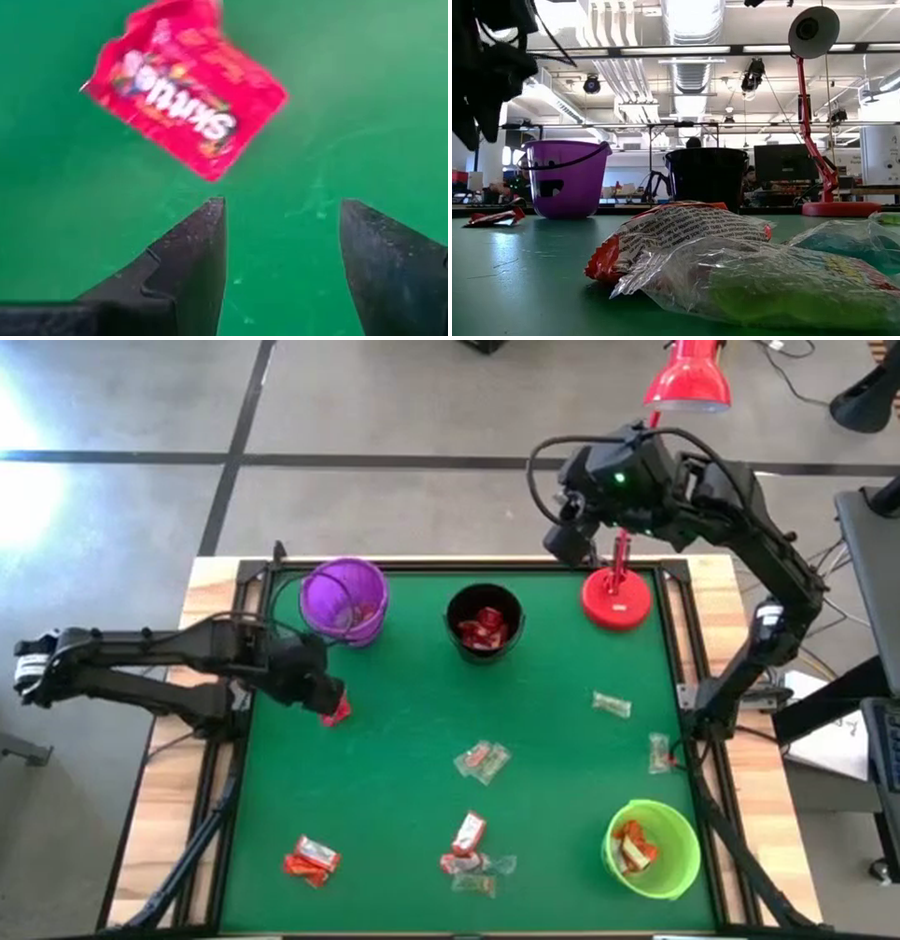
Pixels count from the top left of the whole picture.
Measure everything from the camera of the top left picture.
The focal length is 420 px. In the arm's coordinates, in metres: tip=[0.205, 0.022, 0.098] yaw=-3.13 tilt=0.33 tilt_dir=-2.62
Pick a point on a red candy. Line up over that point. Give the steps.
Red candy: at (183, 81)
Going straight down, the gripper lands at: (213, 147)
Error right in the picture ~ -0.014 m
Error up in the picture ~ 0.032 m
Picture right, in the arm's axes = (cos(yaw), sin(yaw)) = (cos(-3.13), sin(-3.13)) = (-1.000, -0.012)
Picture up, in the arm's axes = (-sin(yaw), cos(yaw)) = (0.012, -1.000)
Move = error right * picture right + error up * picture up = -0.014 * (-1.000, -0.012) + 0.032 * (0.012, -1.000) = (0.014, -0.032) m
Target = tip + move = (0.205, 0.022) + (0.014, -0.032) = (0.219, -0.010) m
Length of the move = sqrt(0.014**2 + (-0.032)**2) = 0.035 m
Lined up before the move (within 0.02 m)? 0.035 >= 0.02, so no
